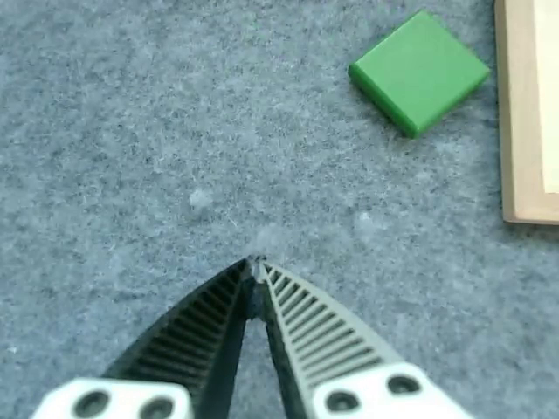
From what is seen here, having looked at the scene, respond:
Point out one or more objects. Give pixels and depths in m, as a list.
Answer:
- green square (419,72): 0.139 m

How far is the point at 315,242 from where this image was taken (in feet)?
0.462

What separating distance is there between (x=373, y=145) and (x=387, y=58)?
0.100ft

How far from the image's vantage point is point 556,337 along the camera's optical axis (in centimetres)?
12.8

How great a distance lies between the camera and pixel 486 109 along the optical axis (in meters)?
0.144

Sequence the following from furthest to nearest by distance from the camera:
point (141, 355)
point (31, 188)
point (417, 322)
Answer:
point (31, 188) → point (417, 322) → point (141, 355)

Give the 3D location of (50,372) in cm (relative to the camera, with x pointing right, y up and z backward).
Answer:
(-8.3, -5.8, -14.2)

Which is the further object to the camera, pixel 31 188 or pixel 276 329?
pixel 31 188

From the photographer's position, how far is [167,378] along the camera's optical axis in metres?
0.081

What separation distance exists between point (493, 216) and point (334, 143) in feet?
0.200

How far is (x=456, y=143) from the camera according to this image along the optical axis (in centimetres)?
14.3

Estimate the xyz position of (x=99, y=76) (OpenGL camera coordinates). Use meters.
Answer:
(-0.073, 0.055, -0.161)

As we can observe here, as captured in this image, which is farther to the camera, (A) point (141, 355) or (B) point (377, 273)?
(B) point (377, 273)

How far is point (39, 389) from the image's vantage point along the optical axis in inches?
5.56

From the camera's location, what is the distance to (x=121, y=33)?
0.163 metres

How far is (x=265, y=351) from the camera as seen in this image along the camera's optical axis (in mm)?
137

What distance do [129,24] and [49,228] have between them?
0.088m

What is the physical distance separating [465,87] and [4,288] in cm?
18.3
